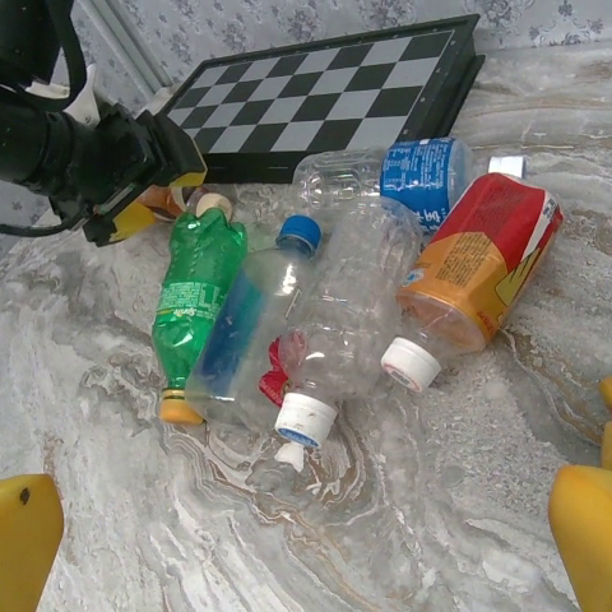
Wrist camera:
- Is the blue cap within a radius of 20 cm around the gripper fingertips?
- No.
